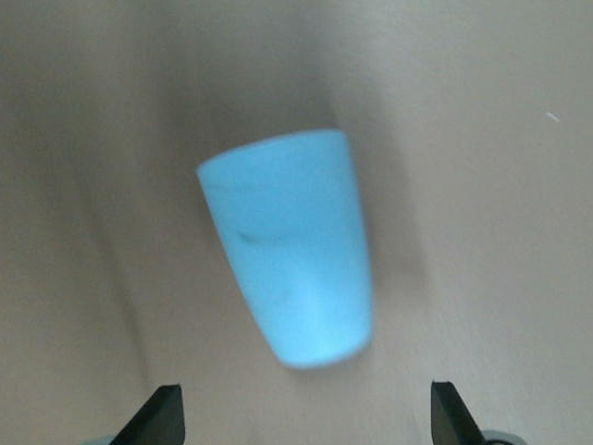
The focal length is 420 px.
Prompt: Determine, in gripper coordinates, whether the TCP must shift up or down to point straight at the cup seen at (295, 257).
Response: up

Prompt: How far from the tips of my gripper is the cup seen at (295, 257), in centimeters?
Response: 5.3

